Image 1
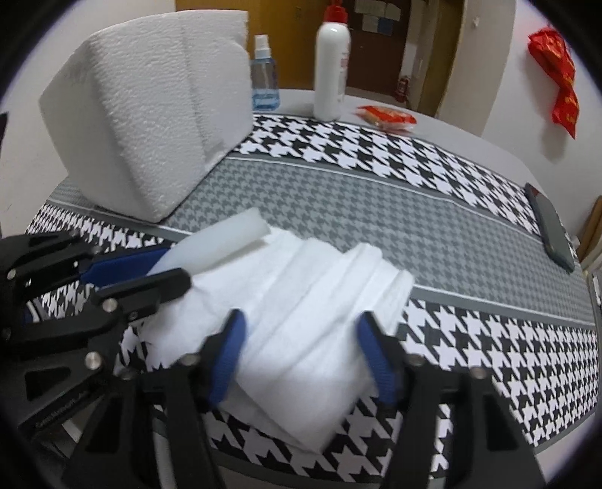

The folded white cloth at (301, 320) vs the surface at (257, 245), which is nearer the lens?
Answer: The folded white cloth at (301, 320).
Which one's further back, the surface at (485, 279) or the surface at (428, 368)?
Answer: That's the surface at (485, 279).
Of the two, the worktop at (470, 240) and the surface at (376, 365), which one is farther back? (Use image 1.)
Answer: That would be the worktop at (470, 240).
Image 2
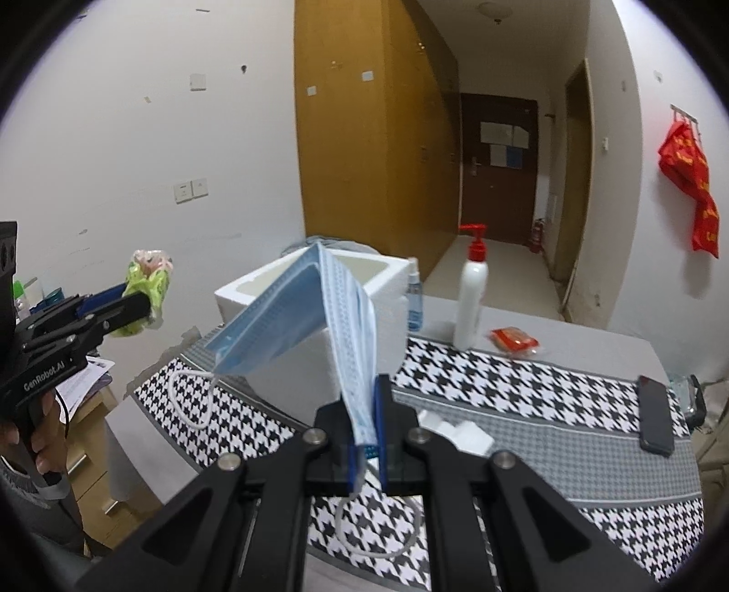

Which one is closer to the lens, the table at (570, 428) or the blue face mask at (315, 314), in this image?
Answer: I'd say the blue face mask.
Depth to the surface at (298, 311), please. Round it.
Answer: Maybe 14 cm.
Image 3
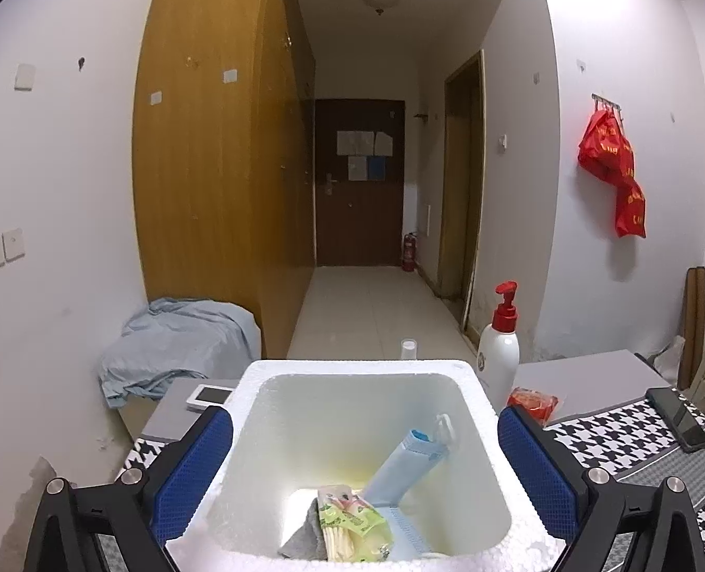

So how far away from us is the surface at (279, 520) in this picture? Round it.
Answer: Roughly 21 cm from the viewpoint.
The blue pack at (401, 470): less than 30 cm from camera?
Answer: Yes.
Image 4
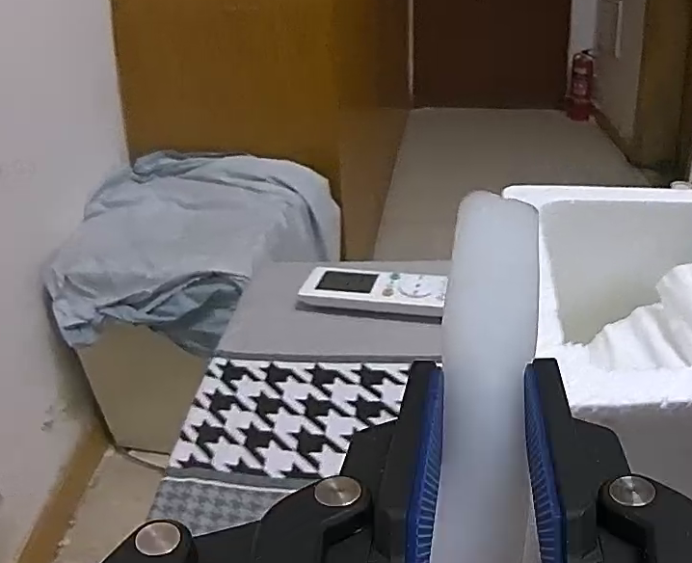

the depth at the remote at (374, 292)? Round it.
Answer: It's roughly 51 cm from the lens.
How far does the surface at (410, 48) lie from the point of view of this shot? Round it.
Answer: Its depth is about 364 cm.
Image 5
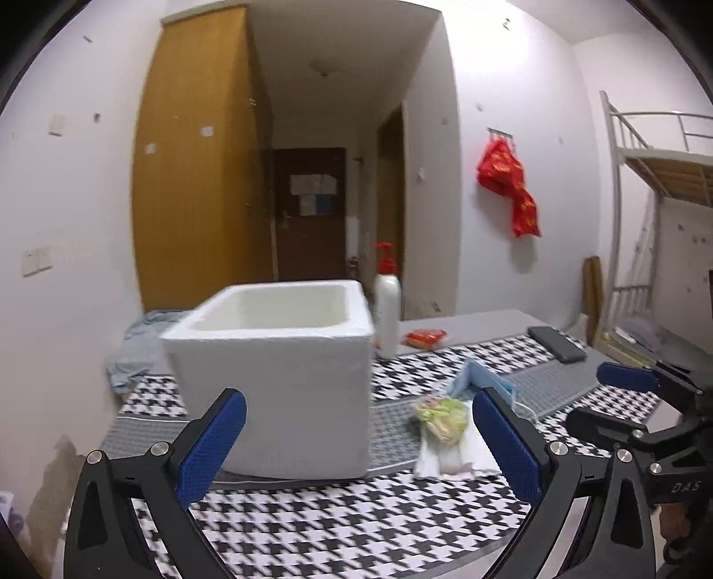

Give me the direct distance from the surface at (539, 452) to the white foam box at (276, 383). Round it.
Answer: It's about 18 cm.
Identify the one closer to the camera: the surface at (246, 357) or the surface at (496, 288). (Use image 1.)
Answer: the surface at (246, 357)
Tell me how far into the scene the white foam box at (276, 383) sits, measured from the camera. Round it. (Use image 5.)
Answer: Depth: 20 cm.
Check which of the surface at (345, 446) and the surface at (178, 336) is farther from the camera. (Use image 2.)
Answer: The surface at (178, 336) is more distant.
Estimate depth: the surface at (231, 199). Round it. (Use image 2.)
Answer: Estimated at 118 cm.
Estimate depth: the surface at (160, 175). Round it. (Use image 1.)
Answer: Somewhere near 14 cm.
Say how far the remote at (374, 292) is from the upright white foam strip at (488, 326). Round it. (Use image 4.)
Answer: Just about 38 cm.
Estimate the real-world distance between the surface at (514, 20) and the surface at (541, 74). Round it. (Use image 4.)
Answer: Straight line: 41 cm.
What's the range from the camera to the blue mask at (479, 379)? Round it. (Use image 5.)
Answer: Looks like 37 cm.
